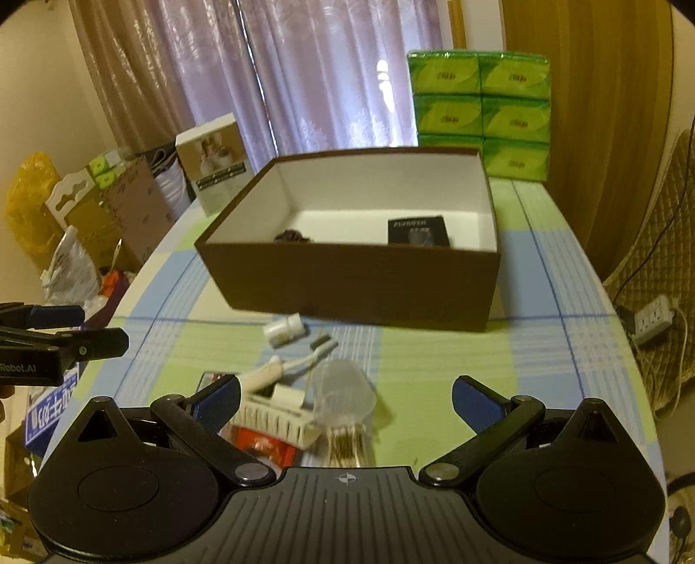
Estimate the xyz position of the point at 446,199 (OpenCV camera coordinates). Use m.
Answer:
(0.161, -0.164, 0.491)

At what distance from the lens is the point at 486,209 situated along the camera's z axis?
36.5 cm

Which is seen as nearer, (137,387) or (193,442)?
(193,442)

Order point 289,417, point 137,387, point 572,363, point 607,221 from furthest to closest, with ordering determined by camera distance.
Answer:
point 607,221, point 137,387, point 572,363, point 289,417

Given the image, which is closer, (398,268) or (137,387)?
(398,268)

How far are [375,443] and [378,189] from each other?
1.283ft

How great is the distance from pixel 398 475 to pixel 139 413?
0.237 ft

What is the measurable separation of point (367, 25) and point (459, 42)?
0.556 meters

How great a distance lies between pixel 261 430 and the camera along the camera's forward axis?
0.276m

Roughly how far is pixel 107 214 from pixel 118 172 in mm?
322

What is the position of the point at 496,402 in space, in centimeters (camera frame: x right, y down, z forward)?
(4.9, 3.4, 9.5)

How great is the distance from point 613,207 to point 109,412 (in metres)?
1.030

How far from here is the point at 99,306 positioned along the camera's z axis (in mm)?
902

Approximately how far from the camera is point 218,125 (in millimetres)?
552

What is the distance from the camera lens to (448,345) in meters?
0.346

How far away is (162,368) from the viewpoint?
0.394 metres

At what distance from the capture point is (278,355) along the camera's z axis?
1.254 ft

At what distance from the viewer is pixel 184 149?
0.540m

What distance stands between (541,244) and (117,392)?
2.188 ft

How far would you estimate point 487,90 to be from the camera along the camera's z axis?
0.450 m

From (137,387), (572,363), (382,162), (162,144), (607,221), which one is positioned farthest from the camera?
(162,144)

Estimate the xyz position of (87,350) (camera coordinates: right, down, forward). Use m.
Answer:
(-0.154, 0.030, 0.146)

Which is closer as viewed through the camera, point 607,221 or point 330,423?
point 330,423
